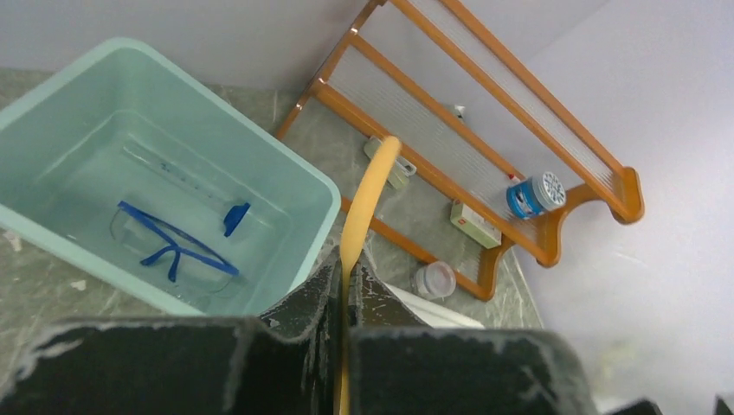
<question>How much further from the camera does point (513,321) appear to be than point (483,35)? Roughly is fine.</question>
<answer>278 mm.</answer>
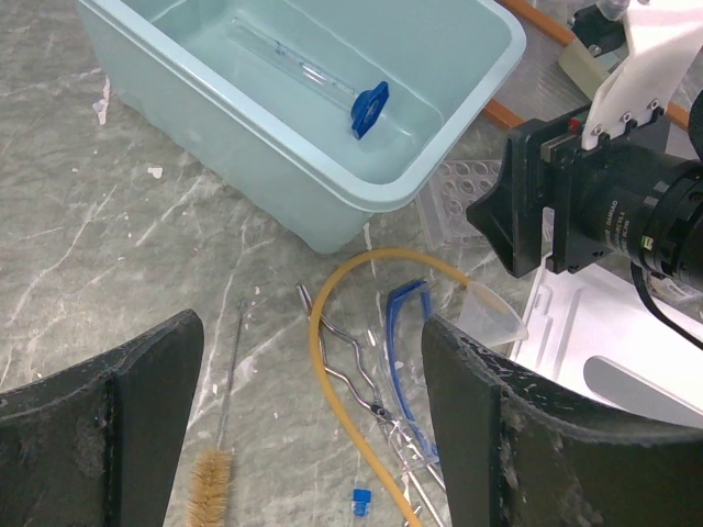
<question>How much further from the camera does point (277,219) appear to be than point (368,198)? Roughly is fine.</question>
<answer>130 mm.</answer>
